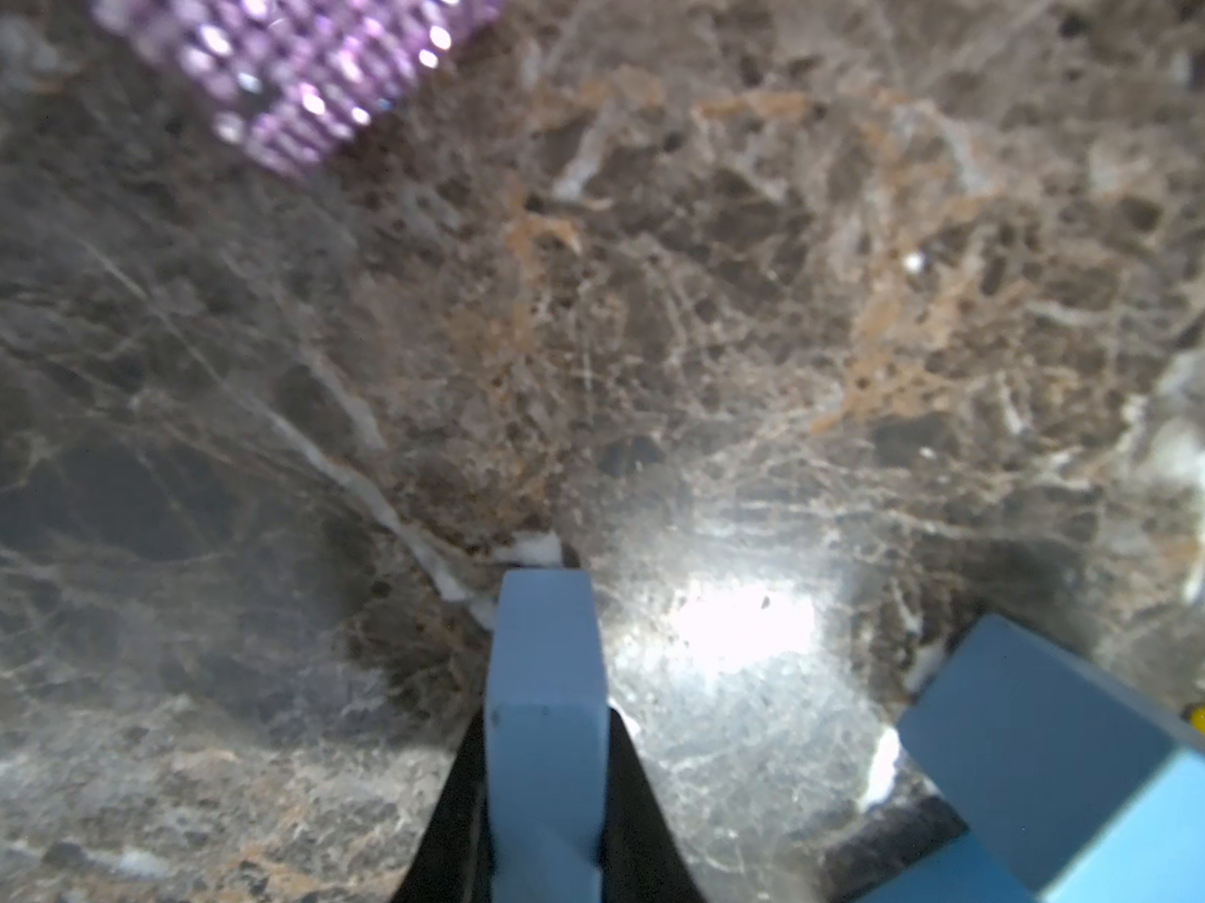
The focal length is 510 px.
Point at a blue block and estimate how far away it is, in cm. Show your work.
Pixel: (544, 646)
Edges: (484, 739), (609, 739)
Size in the image = 609 - 484 = 125 px
Physical size ~ 1.6 cm
Distance = focal length * physical size / size in the image = 510 * 1.6 / 125 = 6.5 cm
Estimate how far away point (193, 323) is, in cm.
7.3
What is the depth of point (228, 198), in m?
0.07
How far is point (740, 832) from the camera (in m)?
0.10
